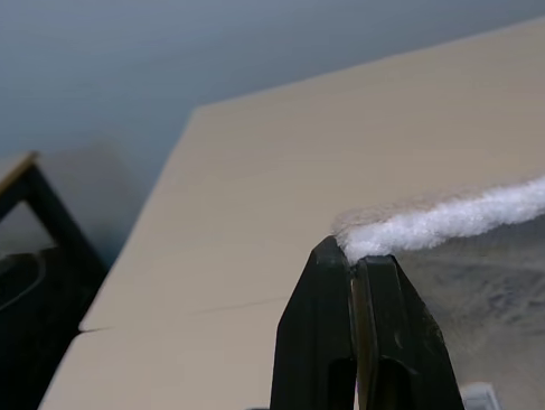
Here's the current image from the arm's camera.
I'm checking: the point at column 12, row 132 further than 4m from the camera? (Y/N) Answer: N
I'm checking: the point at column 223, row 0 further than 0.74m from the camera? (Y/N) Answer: Y
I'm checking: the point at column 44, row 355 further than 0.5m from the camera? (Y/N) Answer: Y
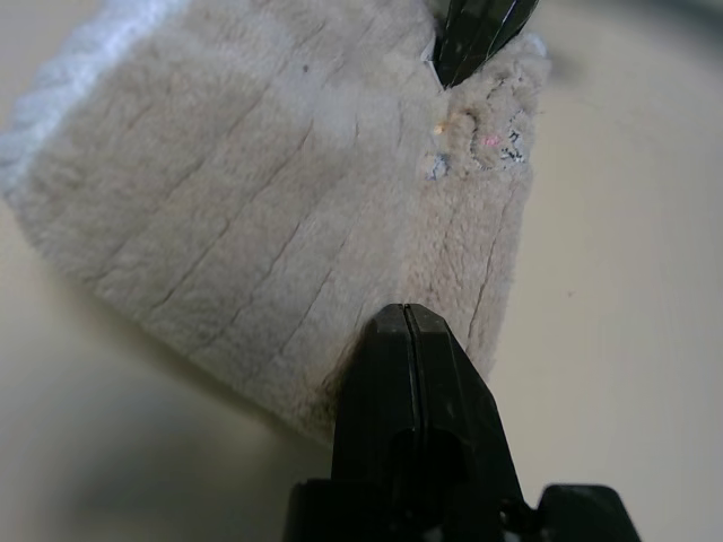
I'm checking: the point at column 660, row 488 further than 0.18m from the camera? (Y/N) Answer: N
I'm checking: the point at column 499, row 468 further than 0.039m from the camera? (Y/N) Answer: Y
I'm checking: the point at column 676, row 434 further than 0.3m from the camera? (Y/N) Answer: N
